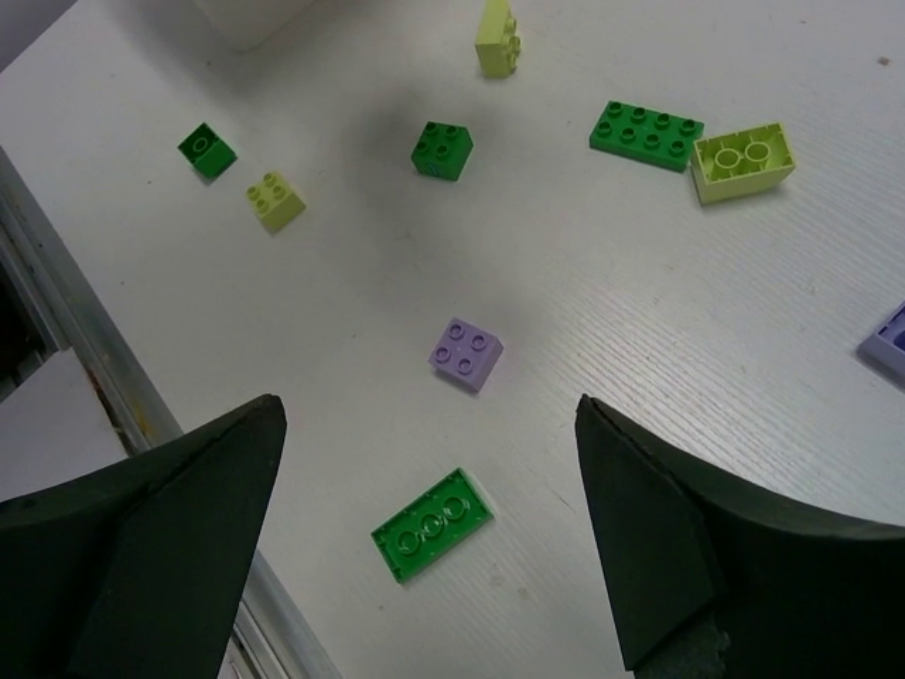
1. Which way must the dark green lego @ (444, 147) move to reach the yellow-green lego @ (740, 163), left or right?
right
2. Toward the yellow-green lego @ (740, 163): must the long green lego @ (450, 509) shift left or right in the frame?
right
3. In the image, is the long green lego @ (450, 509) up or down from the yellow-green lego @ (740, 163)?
down
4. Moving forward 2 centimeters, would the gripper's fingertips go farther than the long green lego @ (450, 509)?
no
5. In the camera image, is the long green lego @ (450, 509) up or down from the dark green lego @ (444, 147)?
down
